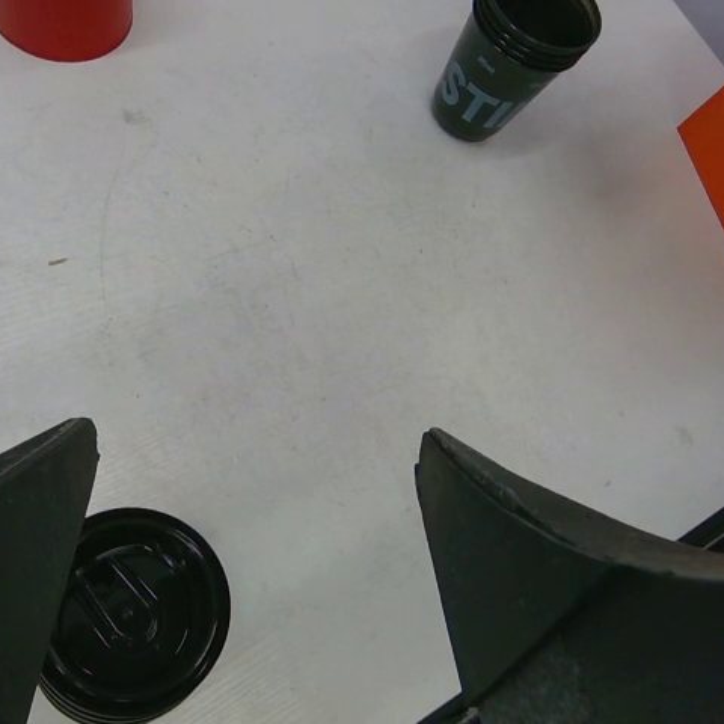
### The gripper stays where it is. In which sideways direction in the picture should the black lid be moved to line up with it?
Right.

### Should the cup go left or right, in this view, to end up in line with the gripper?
Right.

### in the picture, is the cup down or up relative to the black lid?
Up.

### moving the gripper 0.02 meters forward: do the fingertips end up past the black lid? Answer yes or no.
Yes.

